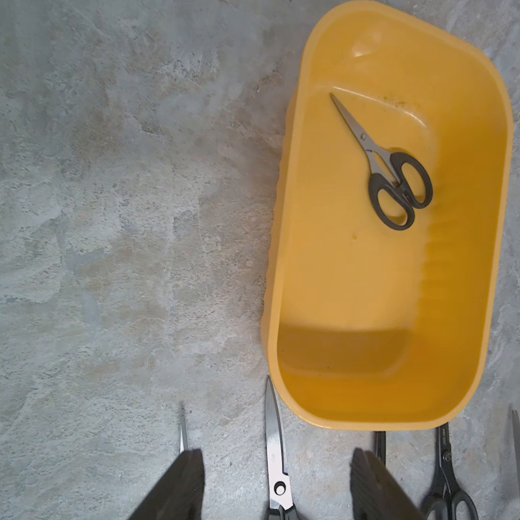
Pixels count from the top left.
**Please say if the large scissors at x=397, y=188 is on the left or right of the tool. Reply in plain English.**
Right, no doubt.

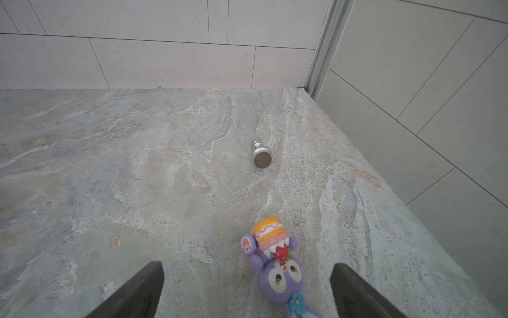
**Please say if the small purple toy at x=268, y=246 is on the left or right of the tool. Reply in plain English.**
Right, no doubt.

